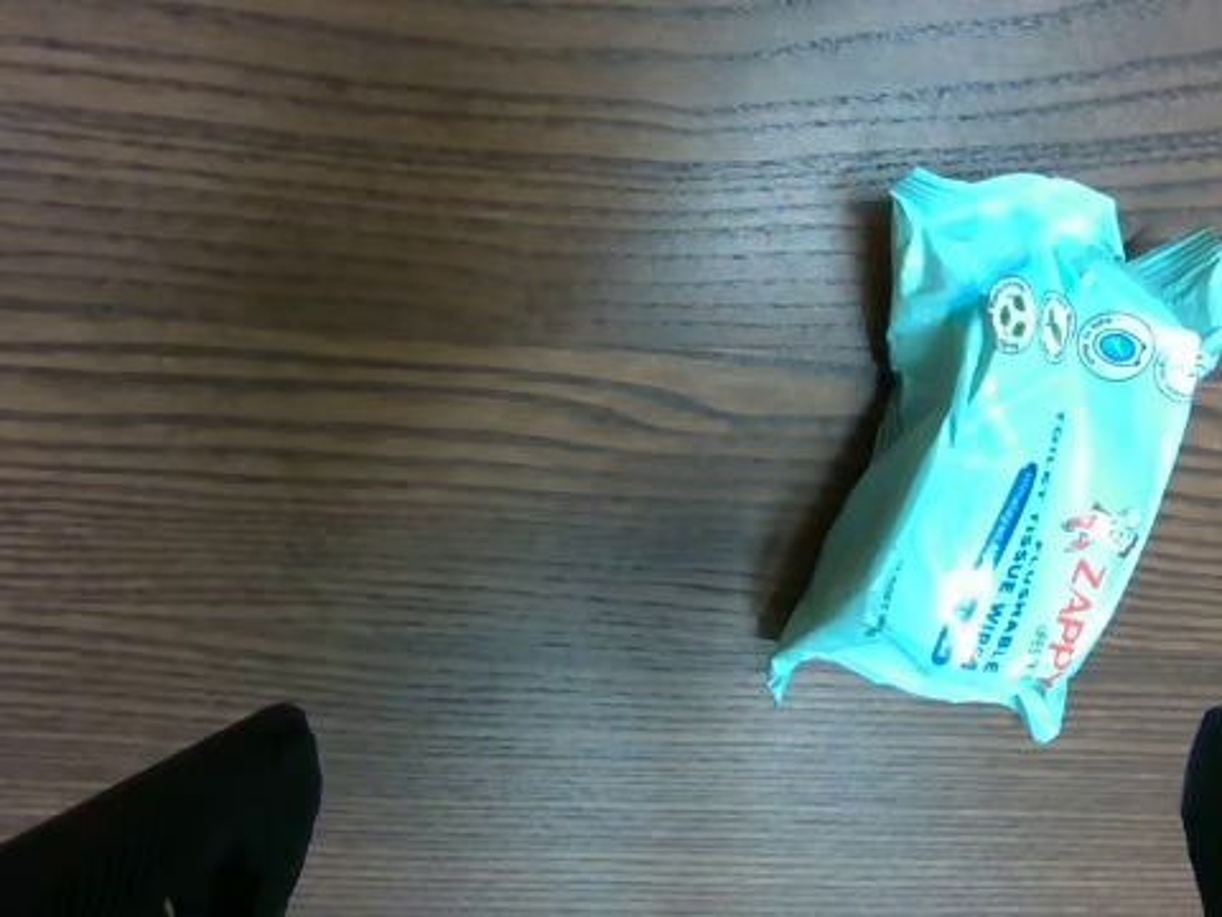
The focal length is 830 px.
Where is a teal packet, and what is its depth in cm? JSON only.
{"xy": [1057, 342], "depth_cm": 15.9}
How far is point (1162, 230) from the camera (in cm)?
18.9
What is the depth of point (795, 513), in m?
0.20
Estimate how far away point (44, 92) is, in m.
0.16
